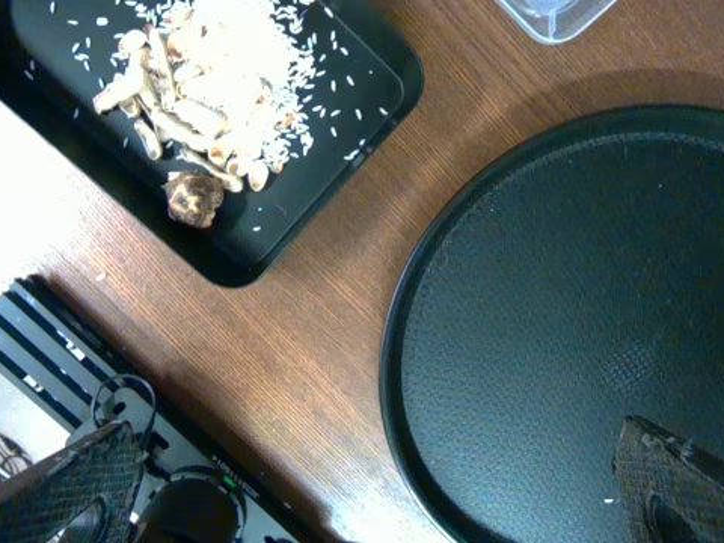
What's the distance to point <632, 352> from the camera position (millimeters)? Roughly 347 millimeters.
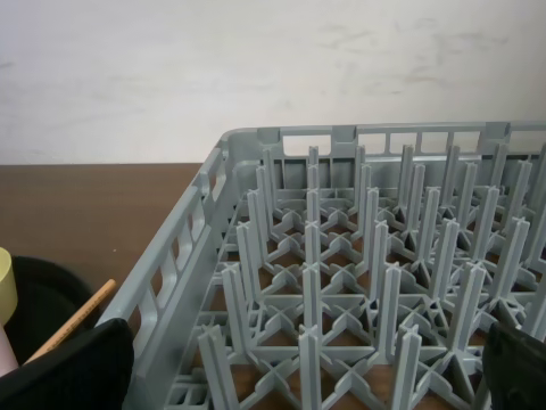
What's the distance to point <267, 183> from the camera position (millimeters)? Roughly 457 millimeters.
